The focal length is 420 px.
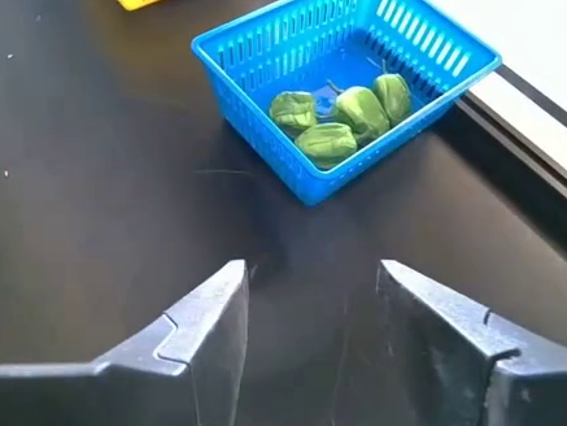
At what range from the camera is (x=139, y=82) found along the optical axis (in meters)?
0.286

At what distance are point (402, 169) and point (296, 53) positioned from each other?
0.348 feet

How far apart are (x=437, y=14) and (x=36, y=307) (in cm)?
28.8

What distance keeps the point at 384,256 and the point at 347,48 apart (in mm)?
162

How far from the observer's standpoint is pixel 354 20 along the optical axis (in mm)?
302

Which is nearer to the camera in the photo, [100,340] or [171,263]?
[100,340]

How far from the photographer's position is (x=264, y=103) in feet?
0.926

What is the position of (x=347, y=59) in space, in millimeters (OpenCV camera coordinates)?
(47, -114, 310)

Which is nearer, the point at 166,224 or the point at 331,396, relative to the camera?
the point at 331,396

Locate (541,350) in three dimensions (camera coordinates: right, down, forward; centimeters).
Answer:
(3.9, 2.0, 6.3)

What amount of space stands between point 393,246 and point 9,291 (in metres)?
0.208

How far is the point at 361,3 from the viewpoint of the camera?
0.965 feet

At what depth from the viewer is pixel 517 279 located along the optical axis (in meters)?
0.249

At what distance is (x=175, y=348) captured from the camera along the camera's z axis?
6.2cm

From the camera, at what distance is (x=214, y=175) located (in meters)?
0.258

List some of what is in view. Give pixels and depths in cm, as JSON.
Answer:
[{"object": "blue basket", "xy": [344, 61], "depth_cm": 30.8}]

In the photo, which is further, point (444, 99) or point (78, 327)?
point (444, 99)

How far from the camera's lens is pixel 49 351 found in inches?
7.89
